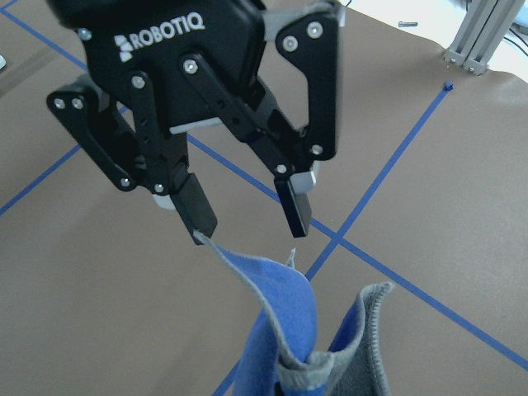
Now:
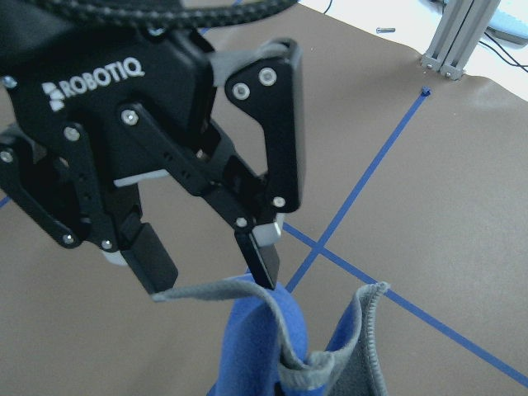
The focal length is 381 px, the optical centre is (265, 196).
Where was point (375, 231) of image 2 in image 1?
[395, 223]
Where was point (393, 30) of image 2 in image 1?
[416, 24]
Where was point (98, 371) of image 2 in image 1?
[122, 350]
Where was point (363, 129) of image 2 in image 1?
[384, 122]
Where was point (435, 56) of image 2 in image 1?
[458, 51]
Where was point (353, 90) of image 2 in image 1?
[375, 83]
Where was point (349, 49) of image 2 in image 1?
[371, 43]
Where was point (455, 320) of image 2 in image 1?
[473, 313]
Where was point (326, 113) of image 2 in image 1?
[347, 106]
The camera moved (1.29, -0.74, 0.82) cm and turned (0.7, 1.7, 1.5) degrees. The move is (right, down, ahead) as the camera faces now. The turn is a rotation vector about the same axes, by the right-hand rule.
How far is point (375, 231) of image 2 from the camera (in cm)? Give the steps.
Match in image 1: (395, 223)
Lens distortion: small
Corrected for the turn = (395, 223) rotated by (-0.7, -1.7, -1.5) degrees = (383, 224)
Shift in x = 383 − 375 = 8 px, too small to triangulate
Depth ≈ 50.7 cm
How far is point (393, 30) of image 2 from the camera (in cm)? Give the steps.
Match in image 1: (416, 24)
Lens distortion: small
Corrected for the turn = (416, 24) rotated by (-0.7, -1.7, -1.5) degrees = (398, 28)
Shift in x = 398 − 393 = 5 px, too small to triangulate
Depth ≈ 79.1 cm
